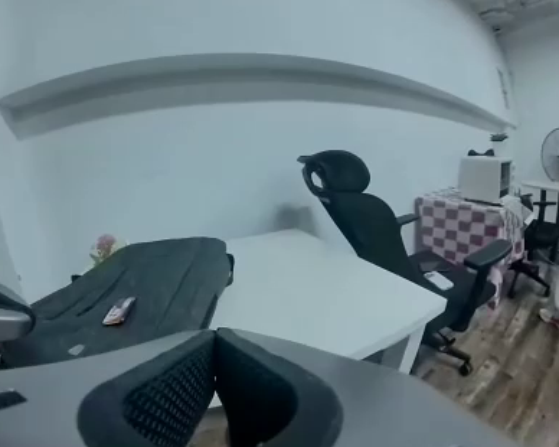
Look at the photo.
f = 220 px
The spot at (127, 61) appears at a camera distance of 53.0 centimetres.
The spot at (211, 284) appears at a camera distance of 33.4 centimetres.
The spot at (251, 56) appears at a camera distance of 75.4 centimetres.
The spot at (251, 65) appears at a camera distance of 82.9 centimetres.
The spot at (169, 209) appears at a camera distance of 82.4 centimetres.
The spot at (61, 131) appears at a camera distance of 55.8 centimetres.
